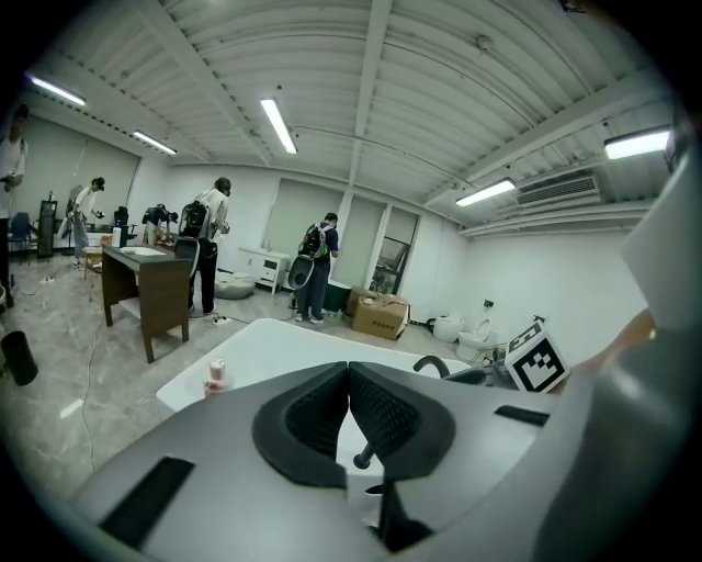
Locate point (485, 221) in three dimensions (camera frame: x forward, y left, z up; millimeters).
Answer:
(3162, -3338, 1470)

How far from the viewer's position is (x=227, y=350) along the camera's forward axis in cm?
59.8

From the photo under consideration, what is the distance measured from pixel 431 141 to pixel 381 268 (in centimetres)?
276.6

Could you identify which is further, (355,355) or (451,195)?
(451,195)

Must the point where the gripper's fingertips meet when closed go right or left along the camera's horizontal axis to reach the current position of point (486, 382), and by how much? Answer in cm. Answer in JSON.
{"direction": "right", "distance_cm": 19.3}

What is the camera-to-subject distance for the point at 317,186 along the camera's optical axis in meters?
3.54

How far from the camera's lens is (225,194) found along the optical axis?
5.230ft

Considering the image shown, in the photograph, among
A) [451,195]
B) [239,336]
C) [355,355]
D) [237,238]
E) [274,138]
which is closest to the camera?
[239,336]

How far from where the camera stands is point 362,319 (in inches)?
101.37

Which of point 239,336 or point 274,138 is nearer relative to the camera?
point 239,336

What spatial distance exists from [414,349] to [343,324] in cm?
123.4

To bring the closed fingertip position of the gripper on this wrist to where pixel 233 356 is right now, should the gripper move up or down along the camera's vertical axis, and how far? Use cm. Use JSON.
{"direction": "down", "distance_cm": 28.3}

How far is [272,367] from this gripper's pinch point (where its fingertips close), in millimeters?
1015

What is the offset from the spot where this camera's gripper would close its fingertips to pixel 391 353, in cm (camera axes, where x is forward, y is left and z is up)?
(87.6, -27.3, -40.7)

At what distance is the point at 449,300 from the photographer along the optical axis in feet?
12.65

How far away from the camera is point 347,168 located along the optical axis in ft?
10.10

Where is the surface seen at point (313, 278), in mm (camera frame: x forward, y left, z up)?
(2267, 471, 52)

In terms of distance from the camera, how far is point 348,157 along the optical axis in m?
2.65

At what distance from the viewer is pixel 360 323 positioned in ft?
8.50

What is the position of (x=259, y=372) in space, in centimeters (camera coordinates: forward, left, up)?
(79.3, 48.9, -50.8)

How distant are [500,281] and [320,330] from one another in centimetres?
349.2

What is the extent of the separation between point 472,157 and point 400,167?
123.8 cm

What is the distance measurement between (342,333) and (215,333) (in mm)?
1673

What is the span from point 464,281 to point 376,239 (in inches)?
97.95

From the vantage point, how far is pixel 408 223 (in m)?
3.76

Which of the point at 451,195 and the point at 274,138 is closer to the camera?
the point at 274,138

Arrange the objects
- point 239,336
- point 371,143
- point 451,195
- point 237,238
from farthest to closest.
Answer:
1. point 237,238
2. point 451,195
3. point 371,143
4. point 239,336
